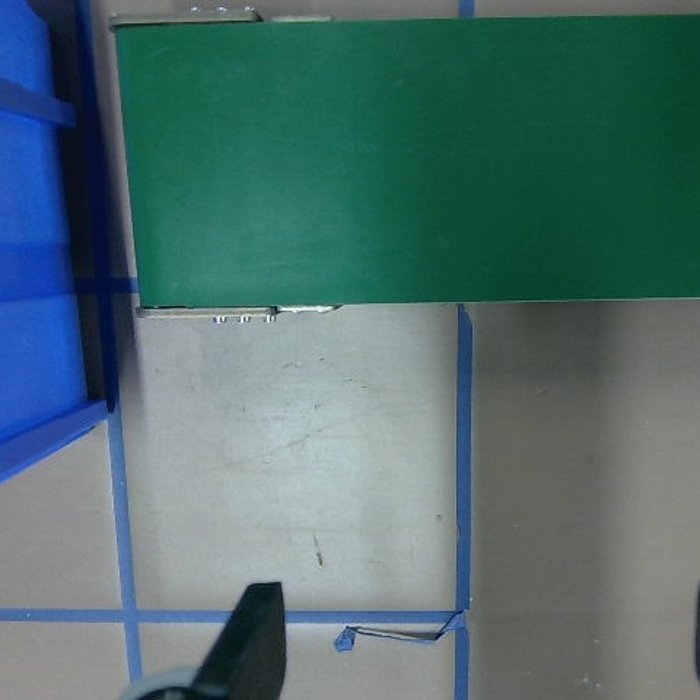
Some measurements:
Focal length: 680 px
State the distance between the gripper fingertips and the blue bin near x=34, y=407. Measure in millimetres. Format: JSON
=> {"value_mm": 342}
